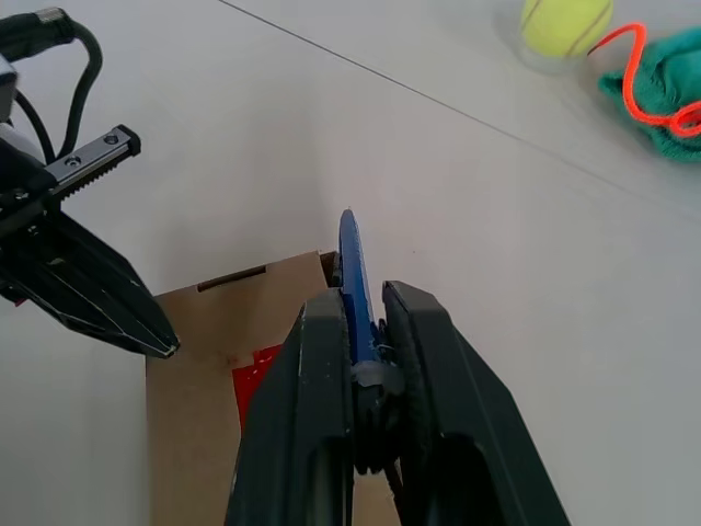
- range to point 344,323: 76 mm
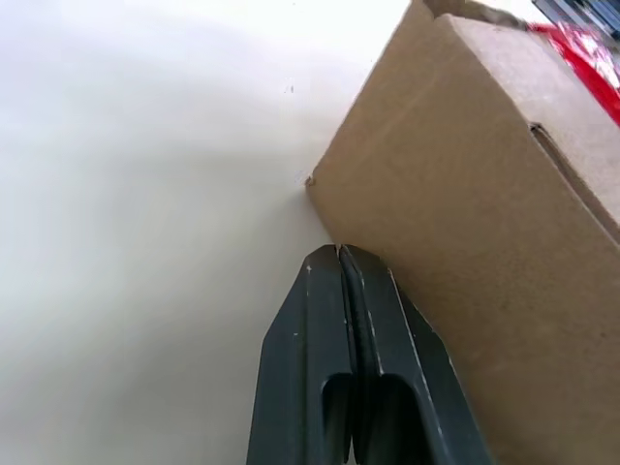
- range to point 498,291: 71 mm
